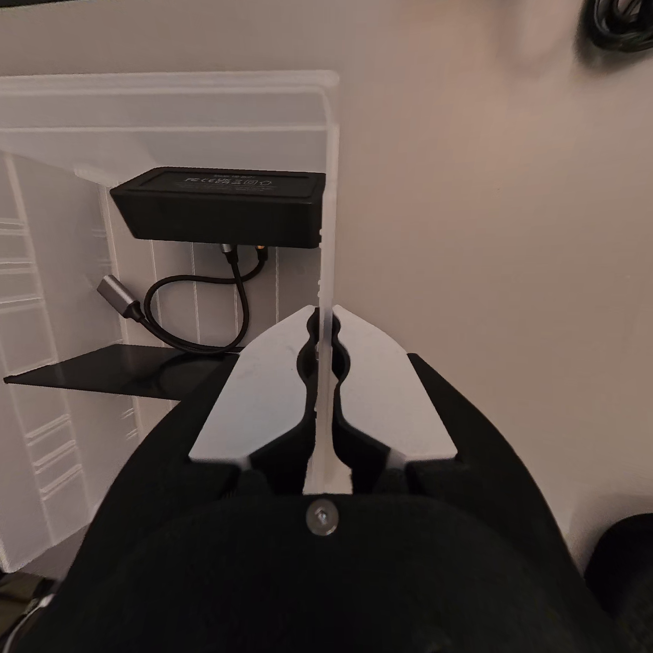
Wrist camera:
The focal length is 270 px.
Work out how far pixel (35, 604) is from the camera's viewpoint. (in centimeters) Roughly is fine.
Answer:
39 cm
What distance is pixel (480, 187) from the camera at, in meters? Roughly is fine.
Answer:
0.18 m
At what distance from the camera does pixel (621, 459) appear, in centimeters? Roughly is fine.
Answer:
21 cm
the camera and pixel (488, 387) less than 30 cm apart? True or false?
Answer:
True
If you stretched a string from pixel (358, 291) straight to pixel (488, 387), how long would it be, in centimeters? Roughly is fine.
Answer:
13 cm
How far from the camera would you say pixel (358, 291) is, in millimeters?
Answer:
208 mm
